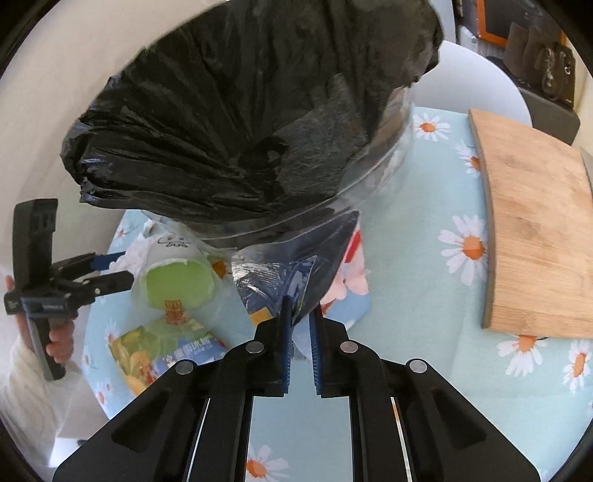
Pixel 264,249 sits 11.4cm from the camera.
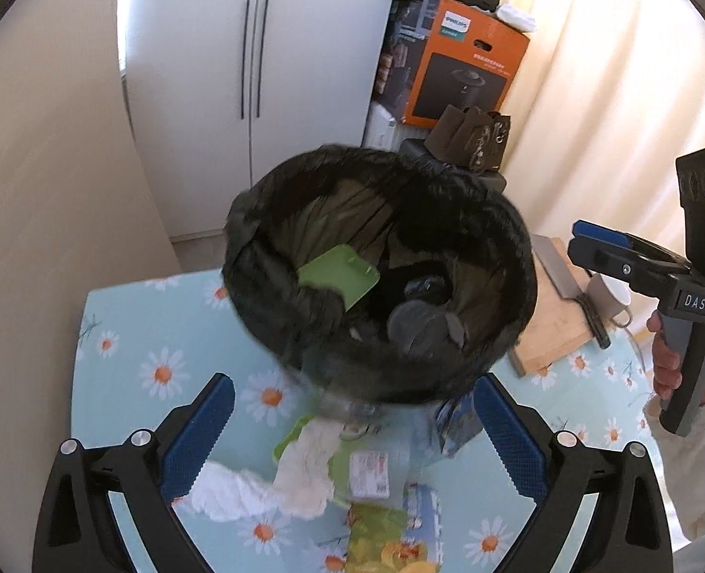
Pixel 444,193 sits 30.6cm from the camera.
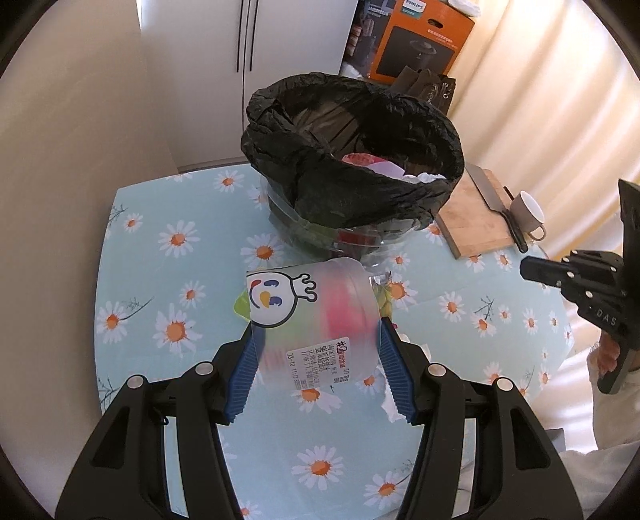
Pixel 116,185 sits 37.8cm from the camera.
